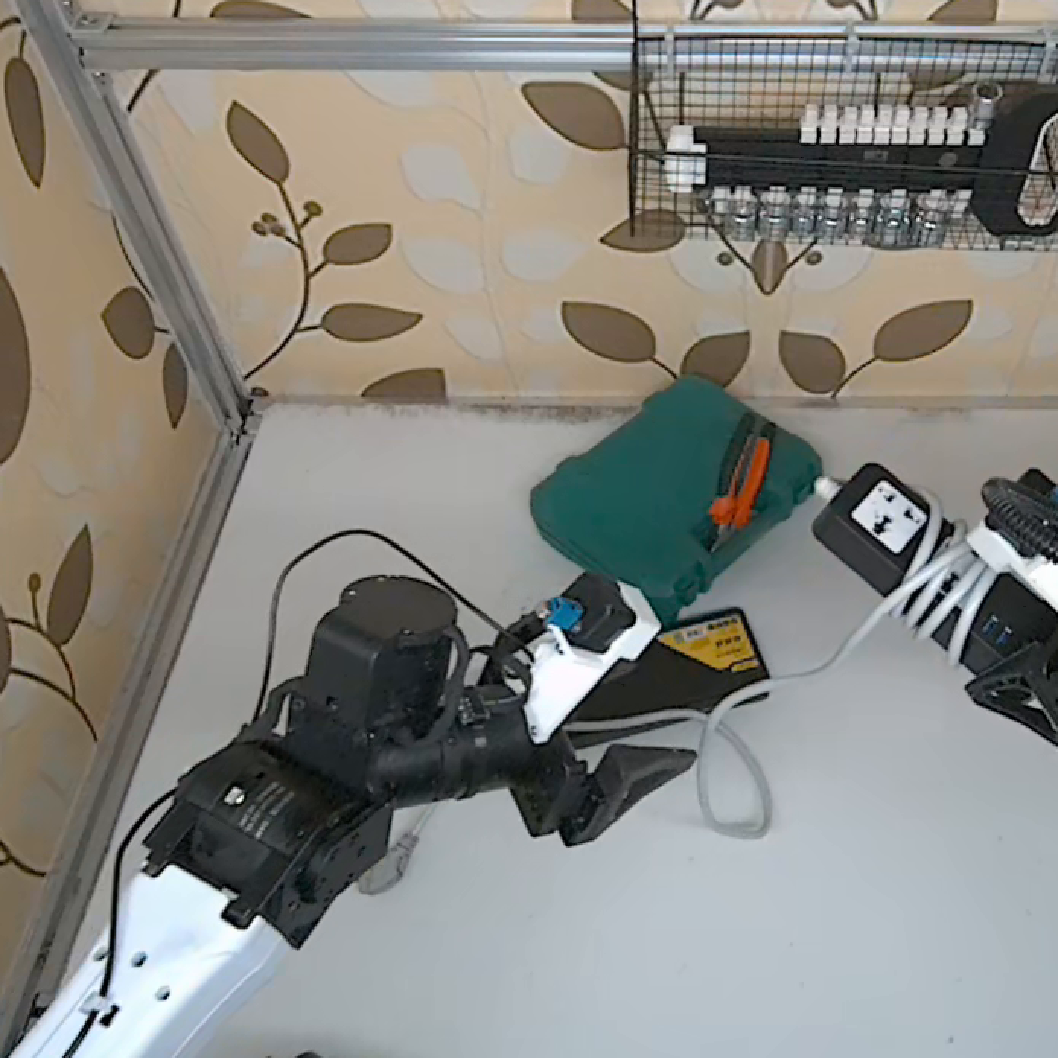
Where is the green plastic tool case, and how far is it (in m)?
(696, 468), 1.086 m
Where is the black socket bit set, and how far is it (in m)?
(1017, 160), 0.850 m
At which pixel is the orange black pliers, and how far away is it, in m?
(731, 513), 1.068 m
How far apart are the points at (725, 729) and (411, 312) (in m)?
0.56
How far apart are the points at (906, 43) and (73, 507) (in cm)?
82.1
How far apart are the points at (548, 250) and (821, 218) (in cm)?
32.7
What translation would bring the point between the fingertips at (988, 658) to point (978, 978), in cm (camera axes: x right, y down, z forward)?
4.3, 26.7, 19.4
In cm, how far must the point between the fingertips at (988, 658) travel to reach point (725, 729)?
36.0
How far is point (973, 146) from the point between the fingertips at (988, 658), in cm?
41.0
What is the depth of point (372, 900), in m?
0.89
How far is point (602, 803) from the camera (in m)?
0.60
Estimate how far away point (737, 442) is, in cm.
106.7
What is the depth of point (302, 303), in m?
1.17
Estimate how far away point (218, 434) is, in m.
1.27
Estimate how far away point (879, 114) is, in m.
0.82
